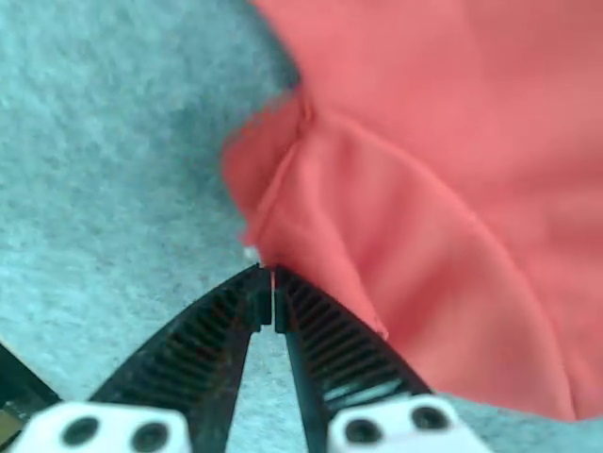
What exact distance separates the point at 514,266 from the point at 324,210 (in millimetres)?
60

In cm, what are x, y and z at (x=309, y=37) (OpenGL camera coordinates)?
(0.3, 4.2, -9.9)

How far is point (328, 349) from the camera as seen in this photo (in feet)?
0.314

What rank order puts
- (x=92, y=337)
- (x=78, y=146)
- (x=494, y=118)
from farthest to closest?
1. (x=92, y=337)
2. (x=78, y=146)
3. (x=494, y=118)

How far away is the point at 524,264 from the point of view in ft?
0.423

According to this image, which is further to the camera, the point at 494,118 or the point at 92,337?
the point at 92,337

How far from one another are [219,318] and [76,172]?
0.068 m

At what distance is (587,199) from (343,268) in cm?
6.9

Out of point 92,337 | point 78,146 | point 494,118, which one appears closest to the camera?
point 494,118

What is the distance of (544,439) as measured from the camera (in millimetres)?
192

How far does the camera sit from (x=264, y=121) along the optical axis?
11.4 centimetres

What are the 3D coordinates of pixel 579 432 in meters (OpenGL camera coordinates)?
(0.124, -0.093, -0.186)

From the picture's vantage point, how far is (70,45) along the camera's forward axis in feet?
0.355

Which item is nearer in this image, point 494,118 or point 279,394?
point 494,118

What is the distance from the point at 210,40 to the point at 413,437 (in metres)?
0.094

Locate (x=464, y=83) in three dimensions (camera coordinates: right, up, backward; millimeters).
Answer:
(40, 32, -101)

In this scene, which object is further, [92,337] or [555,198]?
[92,337]

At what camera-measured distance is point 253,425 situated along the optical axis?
0.729 feet

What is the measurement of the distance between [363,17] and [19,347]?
21.3cm

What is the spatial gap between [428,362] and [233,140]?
10.6 centimetres

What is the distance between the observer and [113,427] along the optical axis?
0.072 metres

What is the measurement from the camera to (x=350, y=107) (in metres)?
0.107

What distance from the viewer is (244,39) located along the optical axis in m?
0.101
